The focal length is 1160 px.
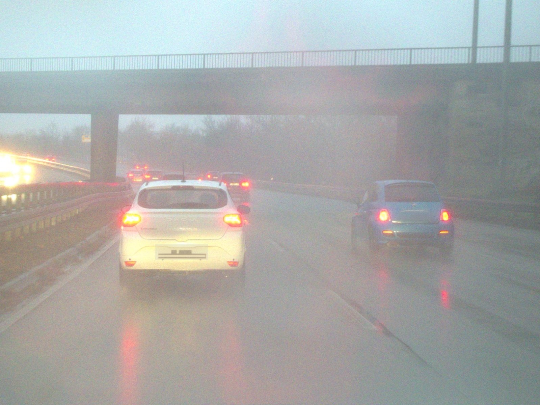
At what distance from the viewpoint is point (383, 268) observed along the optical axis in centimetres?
2135

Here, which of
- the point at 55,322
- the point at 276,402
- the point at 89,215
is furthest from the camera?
the point at 89,215

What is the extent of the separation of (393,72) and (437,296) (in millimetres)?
29783

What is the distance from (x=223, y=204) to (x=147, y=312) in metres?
1.65

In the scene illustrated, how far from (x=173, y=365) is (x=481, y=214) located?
8719 millimetres

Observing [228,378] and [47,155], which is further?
[228,378]

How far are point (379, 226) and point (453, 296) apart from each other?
6.13ft

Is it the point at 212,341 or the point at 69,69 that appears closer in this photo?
the point at 69,69

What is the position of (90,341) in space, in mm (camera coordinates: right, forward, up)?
(-2223, 14289, -1710)

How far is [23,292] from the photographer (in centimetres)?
1241

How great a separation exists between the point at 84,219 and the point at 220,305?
2.00 meters

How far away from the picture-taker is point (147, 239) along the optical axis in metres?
14.5

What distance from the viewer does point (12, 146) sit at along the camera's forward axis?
1246cm

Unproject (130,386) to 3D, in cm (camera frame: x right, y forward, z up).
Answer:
(-174, 1439, -227)

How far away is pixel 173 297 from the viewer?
14.5 metres

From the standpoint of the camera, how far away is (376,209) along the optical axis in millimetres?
21425

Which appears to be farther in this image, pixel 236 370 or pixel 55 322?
pixel 236 370

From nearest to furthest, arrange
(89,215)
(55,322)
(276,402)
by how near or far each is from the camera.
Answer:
(276,402), (55,322), (89,215)

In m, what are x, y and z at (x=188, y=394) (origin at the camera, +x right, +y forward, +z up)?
(-1.02, 14.42, -2.38)

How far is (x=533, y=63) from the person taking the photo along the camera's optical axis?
156 ft

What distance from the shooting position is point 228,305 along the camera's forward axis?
14505mm

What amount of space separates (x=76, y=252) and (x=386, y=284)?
8.27 metres

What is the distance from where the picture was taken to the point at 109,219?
14.4 meters
